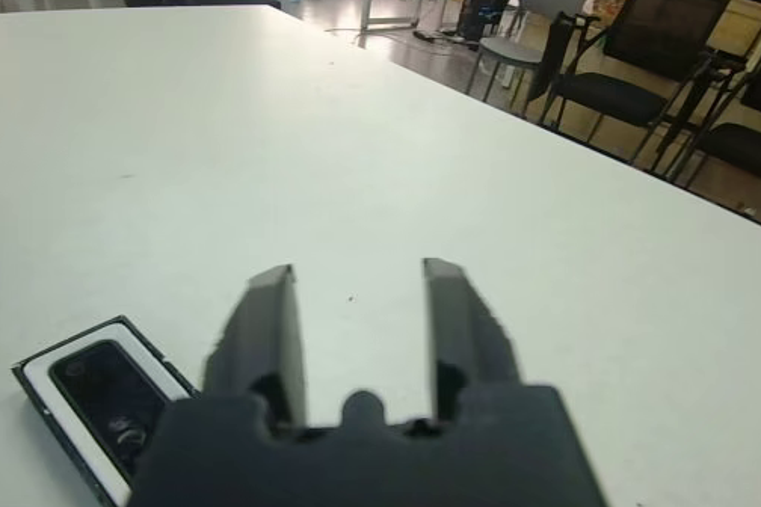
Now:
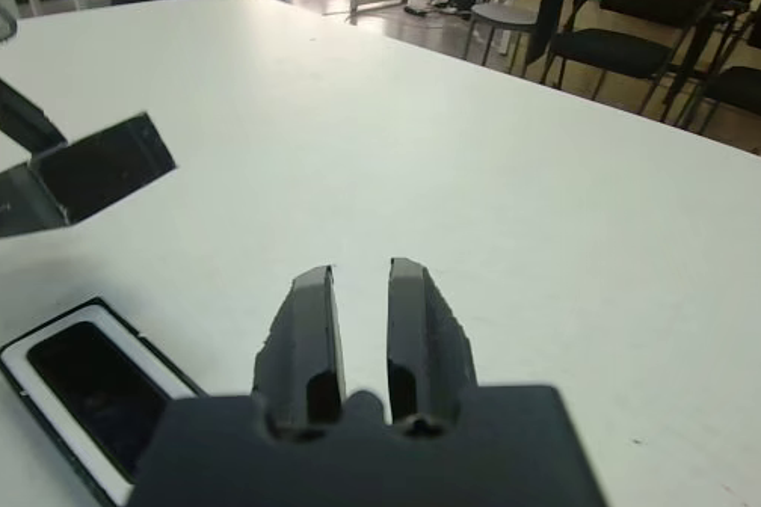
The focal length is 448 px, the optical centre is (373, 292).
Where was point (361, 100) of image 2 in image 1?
[378, 130]
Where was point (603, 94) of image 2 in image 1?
[598, 137]
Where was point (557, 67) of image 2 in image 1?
[557, 106]
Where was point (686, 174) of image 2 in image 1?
[683, 234]
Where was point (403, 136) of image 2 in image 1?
[418, 171]
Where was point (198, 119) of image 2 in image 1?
[218, 135]
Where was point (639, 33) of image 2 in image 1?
[637, 82]
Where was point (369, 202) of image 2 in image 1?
[384, 236]
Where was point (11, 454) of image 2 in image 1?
[26, 472]
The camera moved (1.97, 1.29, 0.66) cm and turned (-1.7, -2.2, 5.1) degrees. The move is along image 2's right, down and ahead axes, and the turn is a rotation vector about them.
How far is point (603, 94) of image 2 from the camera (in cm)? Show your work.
In image 1: (598, 137)
Lens distortion: small
With the camera's turn undone = (598, 137) rotated by (1.7, 2.2, -5.1) degrees = (607, 98)
Disparity in x = 607 − 603 = 4 px, too small to triangulate
Estimated depth ≈ 215.6 cm
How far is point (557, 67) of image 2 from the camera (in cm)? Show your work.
In image 1: (557, 106)
Lens distortion: small
With the camera's turn undone = (557, 106) rotated by (1.7, 2.2, -5.1) degrees = (562, 70)
Disparity in x = 562 − 557 = 5 px, too small to triangulate
Estimated depth ≈ 222.2 cm
